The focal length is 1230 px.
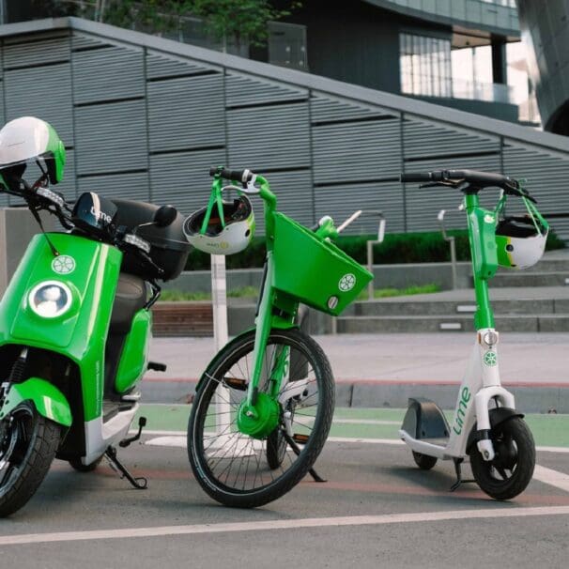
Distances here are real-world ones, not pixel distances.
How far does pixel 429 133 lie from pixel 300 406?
57.9 ft

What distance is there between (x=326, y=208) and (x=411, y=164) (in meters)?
2.03

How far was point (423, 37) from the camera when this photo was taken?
140 ft

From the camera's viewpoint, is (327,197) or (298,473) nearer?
(298,473)

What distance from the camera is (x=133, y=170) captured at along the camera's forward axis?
2575 centimetres

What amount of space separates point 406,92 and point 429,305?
93.4 ft

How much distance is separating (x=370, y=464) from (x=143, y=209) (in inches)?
69.0

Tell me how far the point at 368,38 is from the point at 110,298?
35.9 m

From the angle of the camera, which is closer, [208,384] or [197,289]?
[208,384]

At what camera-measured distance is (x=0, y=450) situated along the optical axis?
492cm

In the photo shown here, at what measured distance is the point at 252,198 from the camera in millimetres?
24312

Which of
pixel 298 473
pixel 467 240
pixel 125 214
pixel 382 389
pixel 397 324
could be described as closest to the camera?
pixel 298 473

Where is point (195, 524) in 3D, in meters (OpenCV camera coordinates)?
(-0.35, 0.95, 4.86)

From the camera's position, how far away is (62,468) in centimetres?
625

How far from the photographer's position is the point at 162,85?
25.1 m

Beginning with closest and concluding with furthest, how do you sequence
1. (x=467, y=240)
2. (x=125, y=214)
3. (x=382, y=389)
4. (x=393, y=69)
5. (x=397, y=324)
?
(x=125, y=214) < (x=382, y=389) < (x=397, y=324) < (x=467, y=240) < (x=393, y=69)

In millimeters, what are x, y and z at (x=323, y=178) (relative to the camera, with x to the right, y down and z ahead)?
(755, -2048, 23750)

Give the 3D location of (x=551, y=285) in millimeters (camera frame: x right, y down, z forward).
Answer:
(3618, 19, 16594)

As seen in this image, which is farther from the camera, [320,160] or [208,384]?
[320,160]

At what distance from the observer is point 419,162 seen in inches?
891

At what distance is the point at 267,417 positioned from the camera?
5156 millimetres

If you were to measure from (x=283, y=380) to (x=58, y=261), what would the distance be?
107 centimetres

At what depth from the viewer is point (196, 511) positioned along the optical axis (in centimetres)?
512
